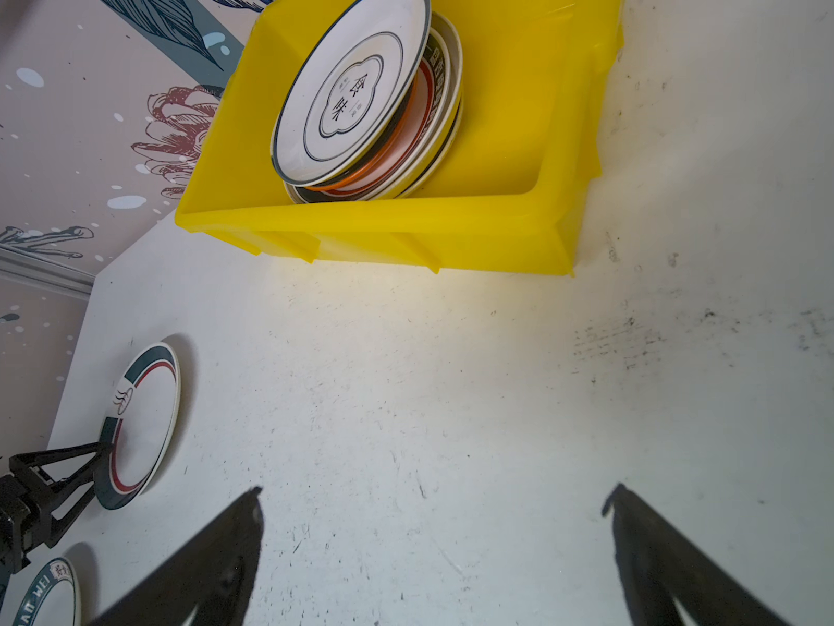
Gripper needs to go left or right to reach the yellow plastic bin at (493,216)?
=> Right
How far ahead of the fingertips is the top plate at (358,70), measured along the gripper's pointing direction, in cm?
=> About 29.8 cm
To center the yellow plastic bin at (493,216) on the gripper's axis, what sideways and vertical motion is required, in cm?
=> 2.6 cm to the right and 5.2 cm up
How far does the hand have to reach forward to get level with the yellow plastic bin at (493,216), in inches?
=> About 3.5 in
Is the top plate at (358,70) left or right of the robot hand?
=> Left
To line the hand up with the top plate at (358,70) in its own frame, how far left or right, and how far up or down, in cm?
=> 6.6 cm to the left and 12.2 cm up
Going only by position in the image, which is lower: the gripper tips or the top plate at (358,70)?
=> The gripper tips
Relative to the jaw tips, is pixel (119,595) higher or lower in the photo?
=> Lower
